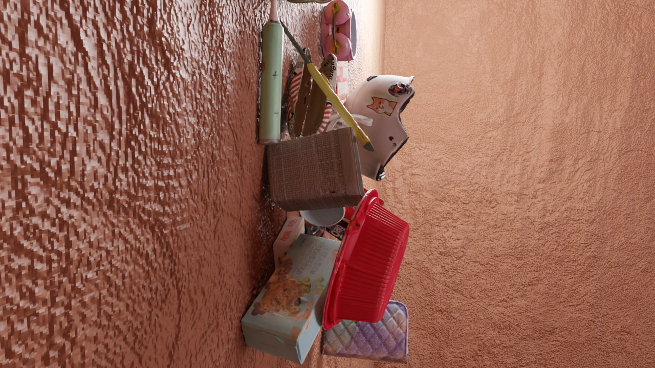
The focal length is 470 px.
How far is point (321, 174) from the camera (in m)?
0.573
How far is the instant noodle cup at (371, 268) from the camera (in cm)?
61.0
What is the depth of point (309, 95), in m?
0.676
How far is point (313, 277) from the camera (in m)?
0.574
